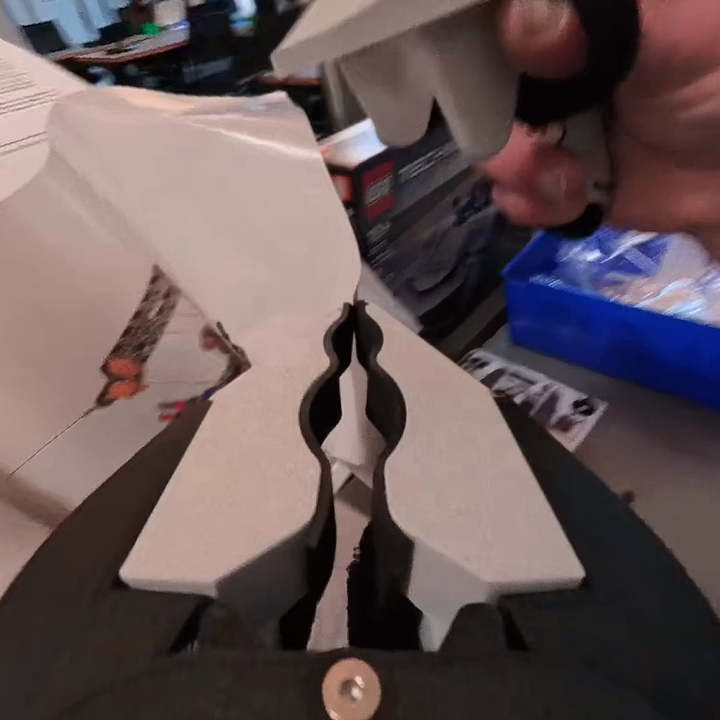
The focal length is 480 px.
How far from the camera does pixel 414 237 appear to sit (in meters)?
0.470

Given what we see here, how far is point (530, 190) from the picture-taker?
7.51 inches

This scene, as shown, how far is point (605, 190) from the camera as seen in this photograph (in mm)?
198

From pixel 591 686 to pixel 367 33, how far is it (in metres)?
0.138

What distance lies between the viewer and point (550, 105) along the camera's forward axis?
15.6 centimetres

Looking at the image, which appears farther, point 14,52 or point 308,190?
point 14,52

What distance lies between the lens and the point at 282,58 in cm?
12.2

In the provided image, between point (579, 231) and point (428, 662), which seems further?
point (579, 231)

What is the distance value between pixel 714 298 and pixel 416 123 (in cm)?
47.4

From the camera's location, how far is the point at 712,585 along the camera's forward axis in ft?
1.177

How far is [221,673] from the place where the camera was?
0.166ft

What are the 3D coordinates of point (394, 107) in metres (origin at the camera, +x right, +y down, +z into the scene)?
(0.014, -0.103, 0.194)

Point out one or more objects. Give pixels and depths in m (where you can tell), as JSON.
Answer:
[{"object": "dark Lego box", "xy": [409, 206], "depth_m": 0.446}, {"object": "printed sheet", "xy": [533, 398]}]

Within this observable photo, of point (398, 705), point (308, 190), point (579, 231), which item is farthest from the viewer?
point (579, 231)

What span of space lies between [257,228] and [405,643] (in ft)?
1.050

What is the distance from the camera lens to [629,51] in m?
0.136

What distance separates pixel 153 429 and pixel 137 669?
174mm

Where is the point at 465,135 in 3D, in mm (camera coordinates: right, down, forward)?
(32, -69, 146)
